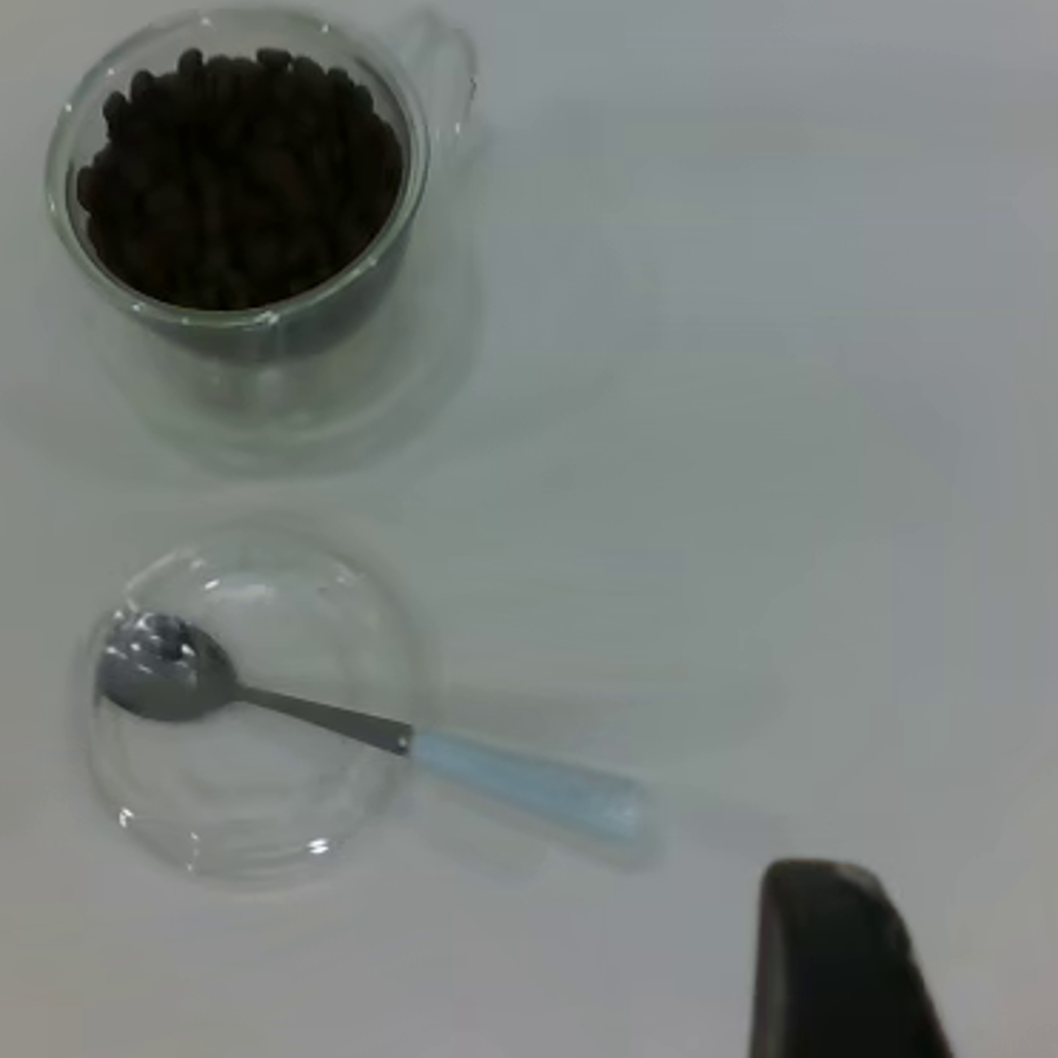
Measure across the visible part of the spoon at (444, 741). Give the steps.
Actual span ≈ 13.8 cm
Endpoints: (100, 651), (646, 795)
Span in the image = √((646 − 100)² + (795 − 651)²) = 565 px
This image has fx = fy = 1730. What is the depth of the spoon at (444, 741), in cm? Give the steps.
Distance = focal length × actual span ÷ span in the image = 1730 × 13.8 ÷ 565 = 42.3 cm
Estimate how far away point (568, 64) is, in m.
0.50
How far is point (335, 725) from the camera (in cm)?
42.4
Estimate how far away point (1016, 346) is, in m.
0.45
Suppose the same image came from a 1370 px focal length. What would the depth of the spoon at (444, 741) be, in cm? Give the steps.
Distance = focal length × actual span ÷ span in the image = 1370 × 13.8 ÷ 565 = 33.5 cm
